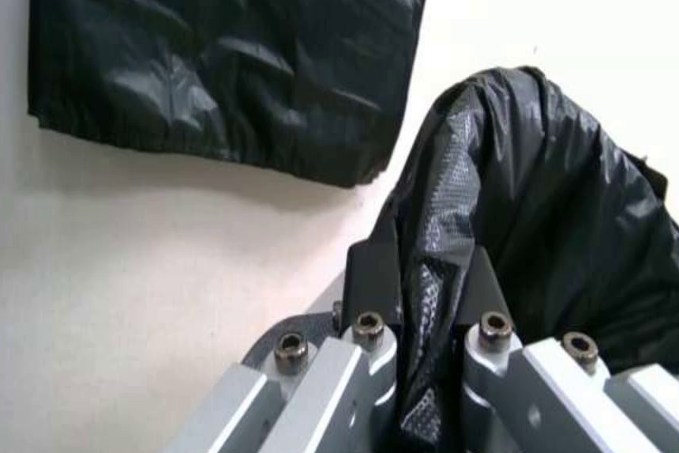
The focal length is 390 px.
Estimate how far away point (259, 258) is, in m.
0.444
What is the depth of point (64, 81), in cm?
26.7
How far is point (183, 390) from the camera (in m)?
0.438
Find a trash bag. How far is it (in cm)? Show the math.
Location: (264, 54)
Endpoints: (29, 64), (411, 64)
Apparent span = 411 − 29 = 382 px
Actual span ≈ 32.1 cm
Depth = focal length × actual span ÷ apparent span = 390 × 32.1 ÷ 382 = 32.8 cm
